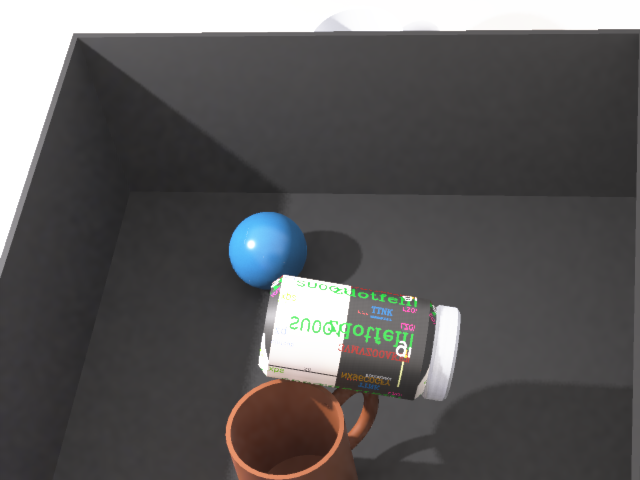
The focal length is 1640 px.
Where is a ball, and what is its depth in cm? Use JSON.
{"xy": [267, 249], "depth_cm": 116.6}
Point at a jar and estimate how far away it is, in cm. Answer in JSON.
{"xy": [359, 339], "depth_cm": 99.8}
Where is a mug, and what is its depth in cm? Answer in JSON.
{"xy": [296, 432], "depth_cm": 108.5}
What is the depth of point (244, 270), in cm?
117.6
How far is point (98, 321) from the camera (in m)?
1.210
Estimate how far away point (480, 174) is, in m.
1.218
